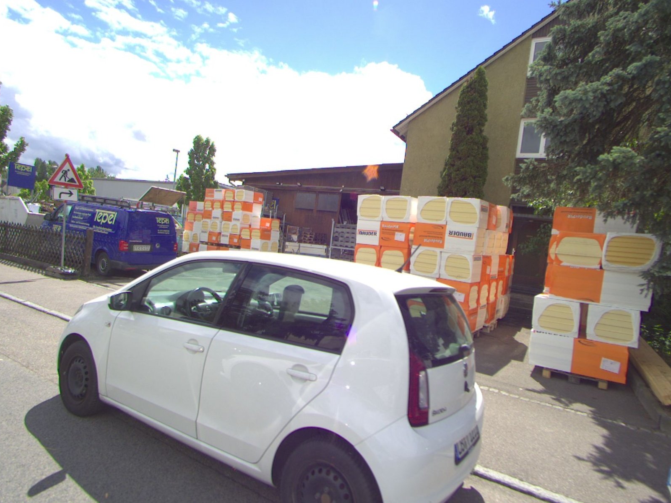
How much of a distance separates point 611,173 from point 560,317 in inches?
91.6

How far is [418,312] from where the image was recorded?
2240 mm

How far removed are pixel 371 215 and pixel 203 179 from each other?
110ft

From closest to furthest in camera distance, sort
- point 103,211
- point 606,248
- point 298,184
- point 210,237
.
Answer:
point 606,248 < point 103,211 < point 210,237 < point 298,184

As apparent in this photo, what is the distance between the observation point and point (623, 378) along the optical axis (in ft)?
17.8

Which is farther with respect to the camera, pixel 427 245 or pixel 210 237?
pixel 210 237

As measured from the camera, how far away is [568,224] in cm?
707

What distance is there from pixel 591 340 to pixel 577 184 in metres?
2.82

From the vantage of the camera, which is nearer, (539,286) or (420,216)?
(420,216)

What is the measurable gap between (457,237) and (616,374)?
3.16 m

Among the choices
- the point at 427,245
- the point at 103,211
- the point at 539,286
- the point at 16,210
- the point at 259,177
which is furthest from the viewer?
the point at 259,177

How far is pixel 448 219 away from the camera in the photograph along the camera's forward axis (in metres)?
7.57

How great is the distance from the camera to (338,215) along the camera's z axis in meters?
23.3

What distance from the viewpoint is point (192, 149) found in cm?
3837

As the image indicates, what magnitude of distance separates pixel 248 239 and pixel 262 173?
9.01m

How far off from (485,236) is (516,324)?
3.31m

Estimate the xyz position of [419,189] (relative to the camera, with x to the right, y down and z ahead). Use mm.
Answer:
(3171, -2252, 15703)

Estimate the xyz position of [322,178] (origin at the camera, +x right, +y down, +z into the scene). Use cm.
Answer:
(-75, -406, 2408)

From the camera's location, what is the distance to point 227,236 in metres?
19.1

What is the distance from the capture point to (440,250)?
768cm

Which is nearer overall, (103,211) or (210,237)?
(103,211)

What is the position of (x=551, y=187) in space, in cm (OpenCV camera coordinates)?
(374, -107, 712)

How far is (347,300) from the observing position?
2380mm
